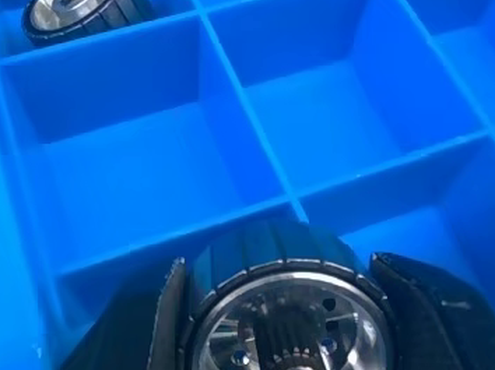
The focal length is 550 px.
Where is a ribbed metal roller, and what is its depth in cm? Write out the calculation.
Position in the image: (285, 358)
Opposite edges: (188, 323), (396, 357)
Apparent span = √((396 − 188)² + (357 − 323)²) = 211 px
Actual span ≈ 3.2 cm
Distance from the camera = focal length × actual span ÷ apparent span = 550 × 3.2 ÷ 211 = 8.3 cm
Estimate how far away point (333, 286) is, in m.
0.081
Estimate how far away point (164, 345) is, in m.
0.075
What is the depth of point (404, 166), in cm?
12.0
